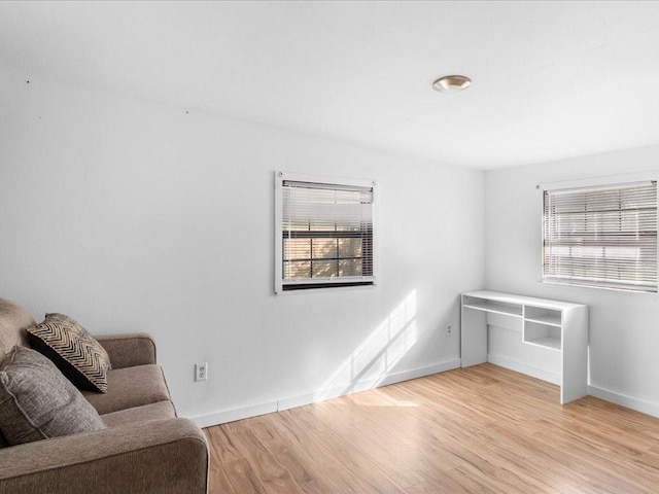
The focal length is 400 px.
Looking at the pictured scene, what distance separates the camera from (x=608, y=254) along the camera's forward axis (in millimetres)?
3496

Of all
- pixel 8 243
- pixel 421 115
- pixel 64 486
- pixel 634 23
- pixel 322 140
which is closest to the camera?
pixel 64 486

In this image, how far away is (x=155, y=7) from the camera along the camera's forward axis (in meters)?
1.54

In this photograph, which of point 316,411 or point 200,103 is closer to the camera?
point 200,103

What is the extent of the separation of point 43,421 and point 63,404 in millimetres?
89

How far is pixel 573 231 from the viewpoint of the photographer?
3.75 meters

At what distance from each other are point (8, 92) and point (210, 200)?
1.24 meters

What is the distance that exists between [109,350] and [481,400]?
2851mm

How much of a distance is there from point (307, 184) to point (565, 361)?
8.56 ft

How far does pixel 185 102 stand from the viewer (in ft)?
8.46

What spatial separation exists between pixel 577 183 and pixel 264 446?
3.46 meters

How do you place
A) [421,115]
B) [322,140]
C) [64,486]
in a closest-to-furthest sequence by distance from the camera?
[64,486], [421,115], [322,140]

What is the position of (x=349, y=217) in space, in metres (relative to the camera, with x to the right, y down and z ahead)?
(0.18, -0.26, 3.50)

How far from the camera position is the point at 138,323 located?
102 inches

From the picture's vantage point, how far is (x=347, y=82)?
7.20 ft

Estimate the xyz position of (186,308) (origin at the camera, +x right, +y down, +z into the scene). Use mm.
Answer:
(-986, 424, 2748)

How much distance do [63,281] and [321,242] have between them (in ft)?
6.00

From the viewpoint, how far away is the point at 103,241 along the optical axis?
247 centimetres

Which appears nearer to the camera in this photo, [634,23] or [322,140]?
[634,23]

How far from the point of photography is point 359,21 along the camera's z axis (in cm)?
159

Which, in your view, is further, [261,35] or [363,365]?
[363,365]

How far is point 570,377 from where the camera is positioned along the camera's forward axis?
11.0 ft

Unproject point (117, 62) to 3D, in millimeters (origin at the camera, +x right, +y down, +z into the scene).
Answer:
(-1074, -938, 2018)
